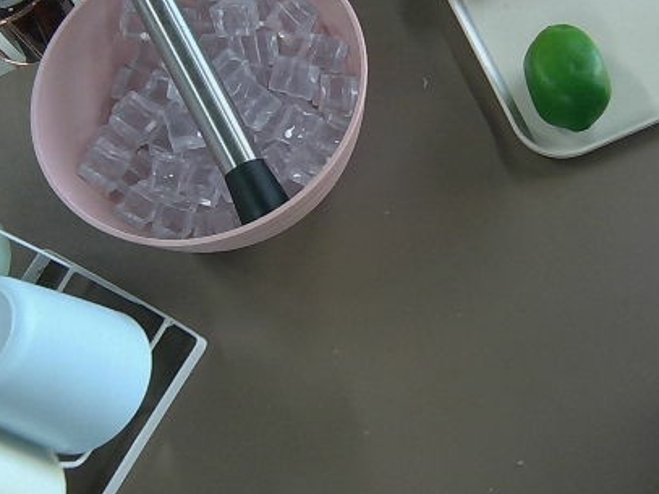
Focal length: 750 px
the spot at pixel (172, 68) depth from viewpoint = 43 centimeters
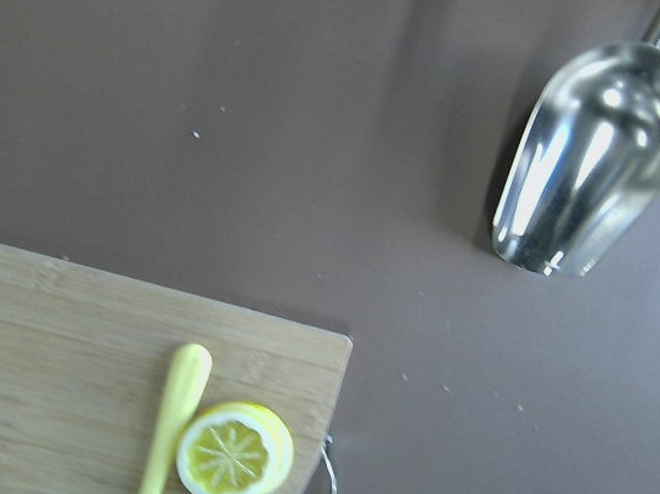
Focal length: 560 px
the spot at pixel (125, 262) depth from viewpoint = 35 centimeters
